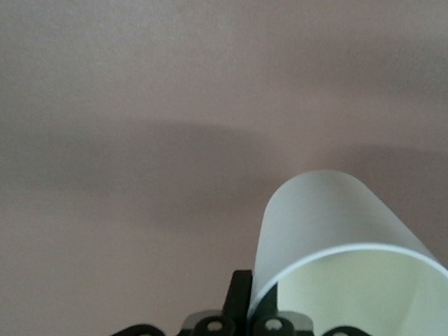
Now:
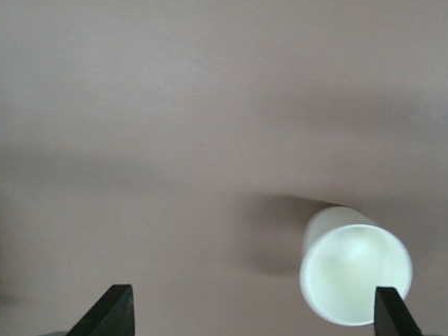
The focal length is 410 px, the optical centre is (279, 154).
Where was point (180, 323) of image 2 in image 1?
[81, 287]
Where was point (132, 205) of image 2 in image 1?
[5, 141]
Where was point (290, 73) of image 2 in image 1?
out of view
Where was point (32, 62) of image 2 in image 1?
out of view
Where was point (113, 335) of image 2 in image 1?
on the gripper
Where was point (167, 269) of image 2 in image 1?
[58, 221]
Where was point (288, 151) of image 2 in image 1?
[203, 70]
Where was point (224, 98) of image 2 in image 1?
out of view
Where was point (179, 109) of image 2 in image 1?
[53, 10]
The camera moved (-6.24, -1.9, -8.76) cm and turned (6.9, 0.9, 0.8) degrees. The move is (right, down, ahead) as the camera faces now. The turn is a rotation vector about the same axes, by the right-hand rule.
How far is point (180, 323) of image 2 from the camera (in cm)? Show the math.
Match in image 1: (81, 287)
Lens distortion: small
Corrected for the turn = (81, 287) rotated by (-6.9, -0.9, -0.8) degrees = (65, 348)
Shift in x = 65 - 180 = -115 px
Pixels from centre = 65 - 279 = -214 px
Depth = (focal length × move right - pixels from centre × move ahead) / shift = (410 × (-6.24) - (-214) × (-8.76)) / (-115) = (-2558.4 - 1874.64) / (-115) = -4433.04 / (-115) = 38.5 cm
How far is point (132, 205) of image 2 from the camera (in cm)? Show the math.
Match in image 1: (5, 141)
Lens distortion: small
Corrected for the turn = (5, 141) rotated by (-6.9, -0.9, -0.8) degrees = (-5, 195)
Shift in x = -5 - 132 = -137 px
Pixels from centre = -5 - 279 = -284 px
Depth = (focal length × move right - pixels from centre × move ahead) / shift = (410 × (-6.24) - (-284) × (-8.76)) / (-137) = (-2558.4 - 2487.84) / (-137) = -5046.24 / (-137) = 36.8 cm
